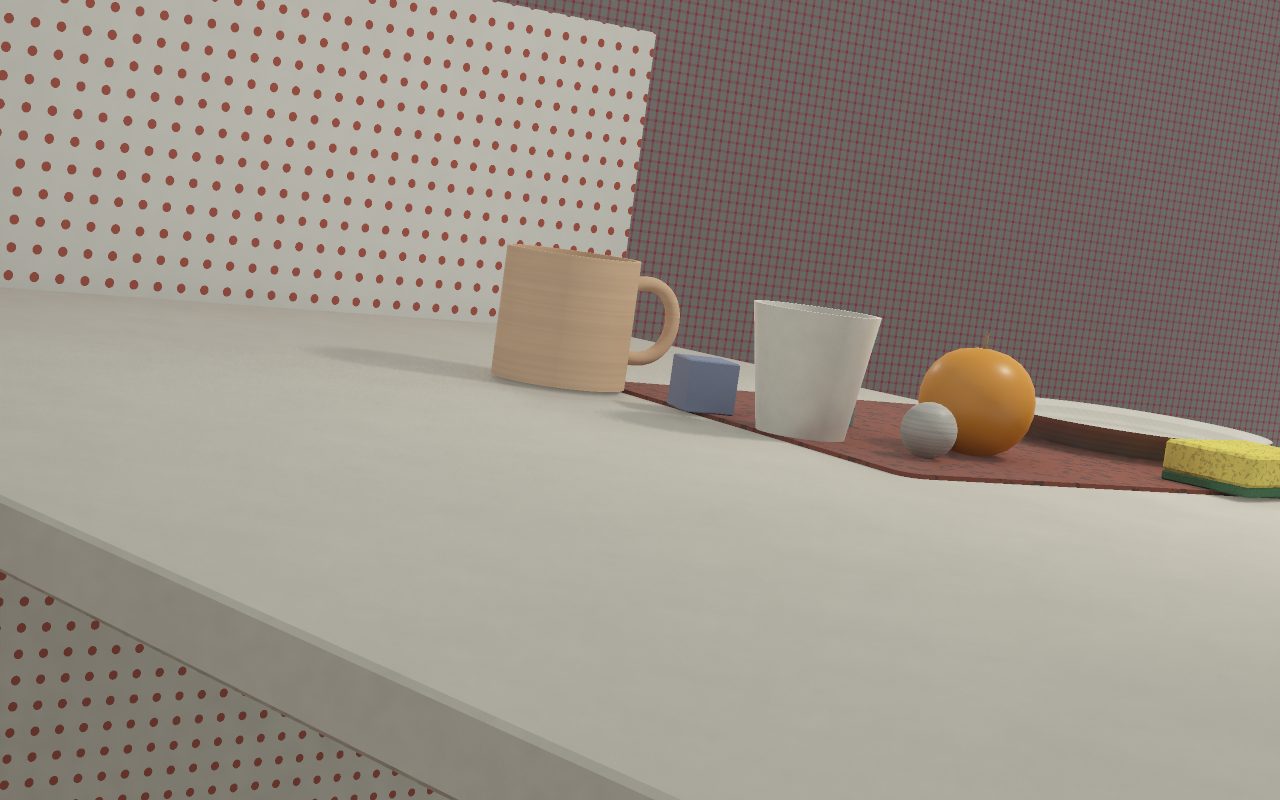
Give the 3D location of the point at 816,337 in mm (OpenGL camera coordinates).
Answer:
(106, 37, -1303)

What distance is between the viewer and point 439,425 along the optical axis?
3.832 feet

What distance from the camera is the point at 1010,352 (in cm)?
612.4

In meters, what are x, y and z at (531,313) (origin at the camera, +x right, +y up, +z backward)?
(-0.071, 0.057, -1.425)

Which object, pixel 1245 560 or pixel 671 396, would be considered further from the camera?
pixel 671 396

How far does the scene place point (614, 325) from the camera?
4.707 ft

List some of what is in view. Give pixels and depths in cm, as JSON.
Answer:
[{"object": "cup", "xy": [809, 368], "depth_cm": 130.8}, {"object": "mug", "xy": [574, 318], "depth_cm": 142.0}]

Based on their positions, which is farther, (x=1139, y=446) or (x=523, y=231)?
(x=523, y=231)

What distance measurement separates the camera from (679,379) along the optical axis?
4.590ft

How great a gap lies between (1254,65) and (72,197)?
17.581 feet

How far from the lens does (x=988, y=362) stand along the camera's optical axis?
4.378ft

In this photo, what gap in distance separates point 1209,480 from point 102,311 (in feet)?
2.526

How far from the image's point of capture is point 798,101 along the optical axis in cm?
561.4

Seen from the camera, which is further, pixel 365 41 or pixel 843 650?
pixel 365 41

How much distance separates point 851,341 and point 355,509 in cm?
51.0

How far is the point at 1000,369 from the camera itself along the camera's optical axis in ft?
4.372

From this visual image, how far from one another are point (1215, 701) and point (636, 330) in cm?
475.7

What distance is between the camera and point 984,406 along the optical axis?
1.325m
